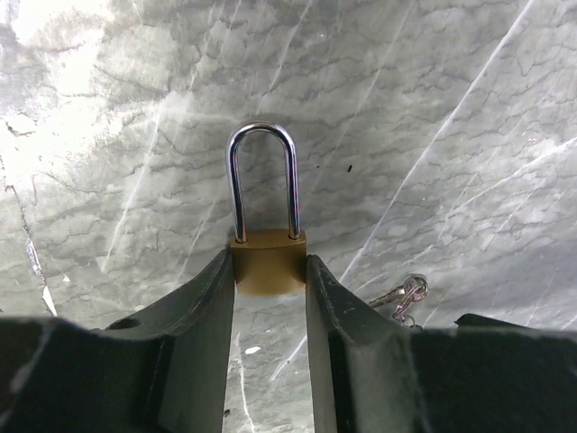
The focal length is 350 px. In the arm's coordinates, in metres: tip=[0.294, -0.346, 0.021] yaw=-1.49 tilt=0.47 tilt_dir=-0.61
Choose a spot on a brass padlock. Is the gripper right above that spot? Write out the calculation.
Brass padlock: at (269, 257)
Going straight down, the gripper lands at: (273, 260)
Error right in the picture ~ -0.003 m
Error up in the picture ~ 0.008 m
Picture right, in the arm's axes = (cos(yaw), sin(yaw)) = (cos(-1.49), sin(-1.49)) = (0.081, -0.997)
Picture up, in the arm's axes = (-sin(yaw), cos(yaw)) = (0.997, 0.081)
Move = error right * picture right + error up * picture up = -0.003 * (0.081, -0.997) + 0.008 * (0.997, 0.081) = (0.008, 0.004) m
New position = tip + move = (0.294, -0.346) + (0.008, 0.004) = (0.302, -0.342) m
Length of the move = sqrt(0.008**2 + 0.004**2) = 0.009 m
Lined up (within 0.02 m)? 0.009 < 0.02, so yes
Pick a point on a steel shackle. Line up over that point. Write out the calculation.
Steel shackle: at (257, 125)
Going straight down, the gripper lands at: (273, 260)
Error right in the picture ~ -0.003 m
Error up in the picture ~ 0.056 m
Picture right, in the arm's axes = (cos(yaw), sin(yaw)) = (cos(-1.49), sin(-1.49)) = (0.081, -0.997)
Picture up, in the arm's axes = (-sin(yaw), cos(yaw)) = (0.997, 0.081)
Move = error right * picture right + error up * picture up = -0.003 * (0.081, -0.997) + 0.056 * (0.997, 0.081) = (0.056, 0.008) m
New position = tip + move = (0.294, -0.346) + (0.056, 0.008) = (0.350, -0.338) m
Length of the move = sqrt(0.056**2 + 0.008**2) = 0.057 m
Lined up before the move (within 0.02 m)? 0.057 >= 0.02, so no
